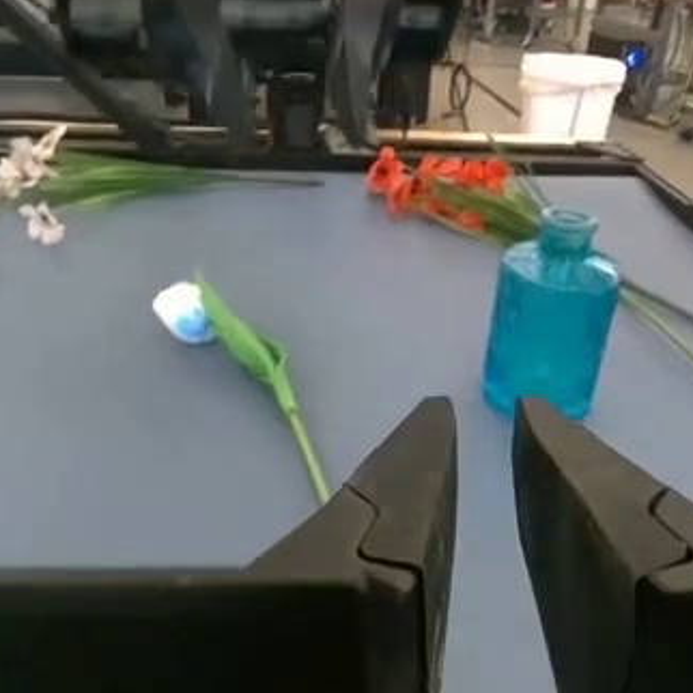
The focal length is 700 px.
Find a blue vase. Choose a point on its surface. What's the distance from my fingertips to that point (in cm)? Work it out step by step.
Where the fingertips would meet: at (487, 429), depth ≈ 10.9 cm
Blue vase: at (556, 278), depth ≈ 34.9 cm
Forward = object depth − fingertip depth = 34.9 − 10.9 = 24.0 cm
Right of the fingertips ≈ 5.8 cm
Down from the fingertips ≈ -3.5 cm
Distance = √(forward² + right² + down²) = √(24.0² + 5.8² + (-3.5)²) = 24.9 cm
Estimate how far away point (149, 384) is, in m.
0.378
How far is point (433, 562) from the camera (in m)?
0.068
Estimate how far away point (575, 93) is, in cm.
303.7
